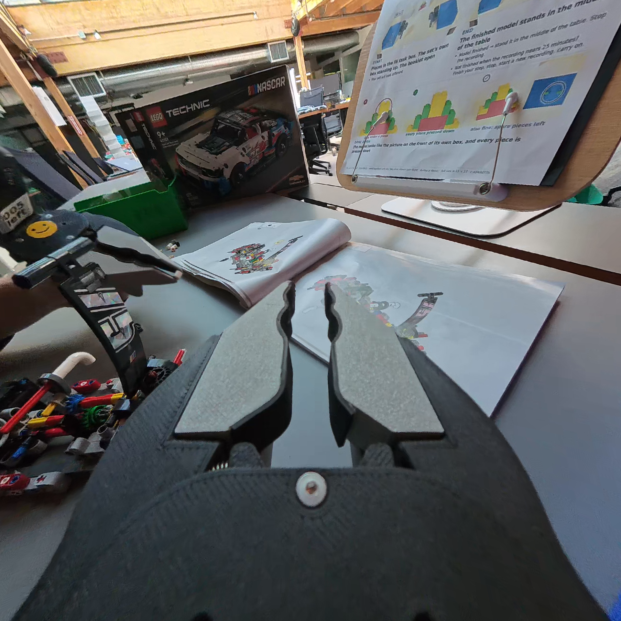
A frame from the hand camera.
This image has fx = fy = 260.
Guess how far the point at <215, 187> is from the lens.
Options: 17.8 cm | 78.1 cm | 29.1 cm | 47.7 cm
78.1 cm
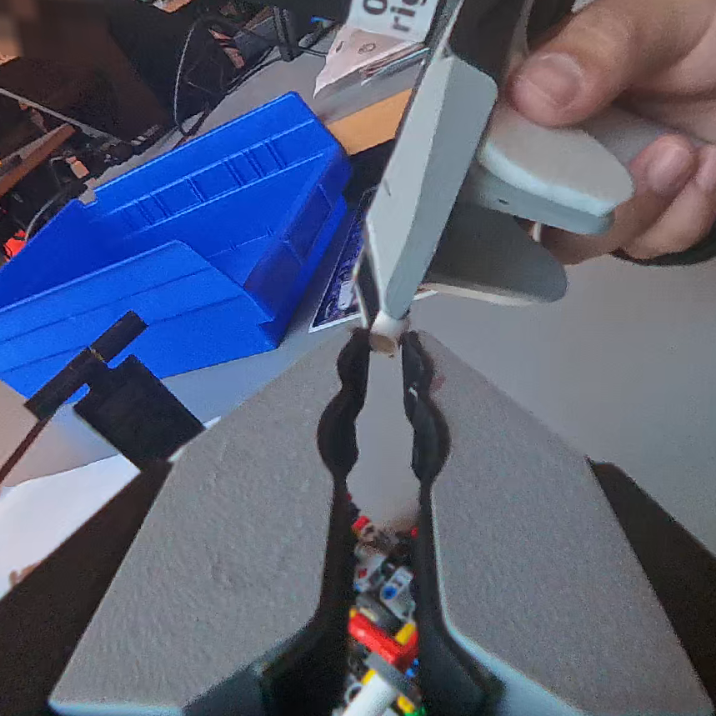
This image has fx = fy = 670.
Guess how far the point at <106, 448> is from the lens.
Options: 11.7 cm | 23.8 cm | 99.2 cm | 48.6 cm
48.6 cm
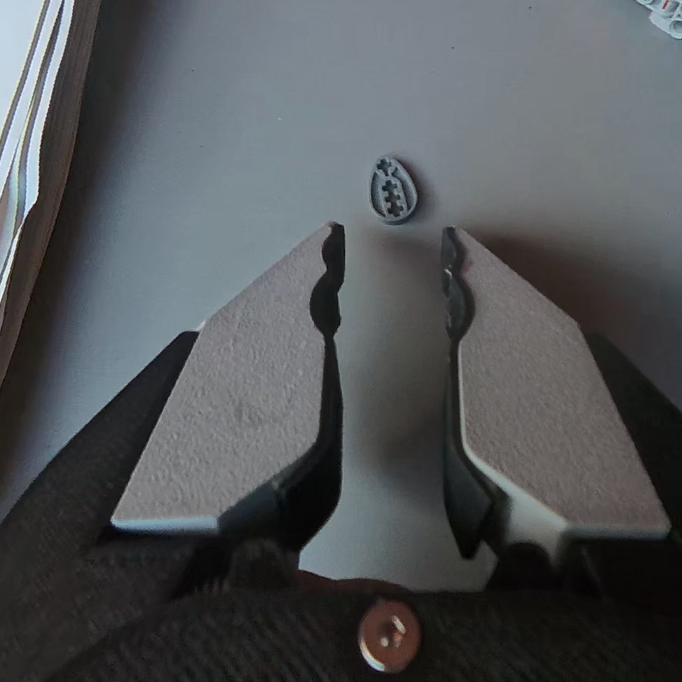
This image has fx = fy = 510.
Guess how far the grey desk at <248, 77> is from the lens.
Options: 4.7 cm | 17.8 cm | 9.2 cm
17.8 cm
